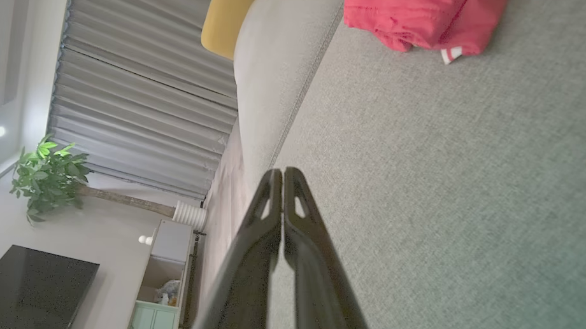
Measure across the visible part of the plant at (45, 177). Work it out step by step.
True size ≈ 70.6 cm
Edges: (11, 190), (83, 164)
Size in the image = sqrt((83 - 11)^2 + (190 - 164)^2) = 77 px
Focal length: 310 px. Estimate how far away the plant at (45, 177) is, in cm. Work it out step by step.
Depth = focal length * true size / size in the image = 310 * 70.6 / 77 = 284.2 cm
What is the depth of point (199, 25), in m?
3.468
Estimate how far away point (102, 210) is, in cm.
338.8
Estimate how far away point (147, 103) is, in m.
3.707
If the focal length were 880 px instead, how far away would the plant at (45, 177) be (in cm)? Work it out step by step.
Depth = focal length * true size / size in the image = 880 * 70.6 / 77 = 806.9 cm
